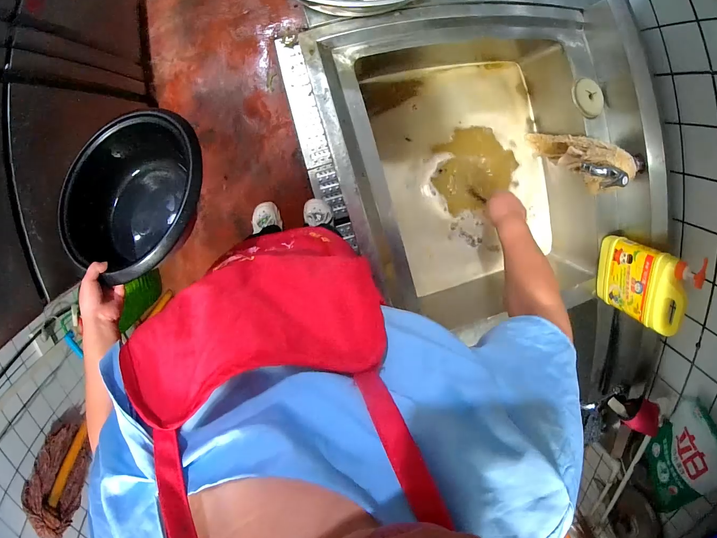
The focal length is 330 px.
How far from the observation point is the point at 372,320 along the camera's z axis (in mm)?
246

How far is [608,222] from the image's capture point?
0.53 m

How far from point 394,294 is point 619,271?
0.44 m

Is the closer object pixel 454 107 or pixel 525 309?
pixel 525 309

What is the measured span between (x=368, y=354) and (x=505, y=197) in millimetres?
426

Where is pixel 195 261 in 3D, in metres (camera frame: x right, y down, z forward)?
(-0.669, -0.033, 1.223)

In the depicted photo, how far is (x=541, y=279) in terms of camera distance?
0.39m

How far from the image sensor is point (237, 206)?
1183mm

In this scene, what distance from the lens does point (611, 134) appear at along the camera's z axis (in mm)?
460

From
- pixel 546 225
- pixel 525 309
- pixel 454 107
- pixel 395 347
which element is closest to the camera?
pixel 395 347

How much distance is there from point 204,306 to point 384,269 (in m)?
0.34

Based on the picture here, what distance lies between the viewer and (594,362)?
64.1 centimetres

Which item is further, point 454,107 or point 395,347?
point 454,107

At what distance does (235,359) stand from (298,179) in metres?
1.09

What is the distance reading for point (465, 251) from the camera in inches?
28.48

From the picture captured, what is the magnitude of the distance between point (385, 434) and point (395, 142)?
582 millimetres

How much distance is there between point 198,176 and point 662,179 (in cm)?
79.4

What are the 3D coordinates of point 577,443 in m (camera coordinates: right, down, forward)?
(0.172, 0.140, 0.190)

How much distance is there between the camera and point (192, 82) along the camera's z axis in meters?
0.98

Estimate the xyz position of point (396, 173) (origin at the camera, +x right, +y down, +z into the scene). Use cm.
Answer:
(7.5, -19.8, 65.5)

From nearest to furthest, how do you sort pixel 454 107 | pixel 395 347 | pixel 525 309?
pixel 395 347
pixel 525 309
pixel 454 107

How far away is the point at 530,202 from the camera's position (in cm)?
69.3
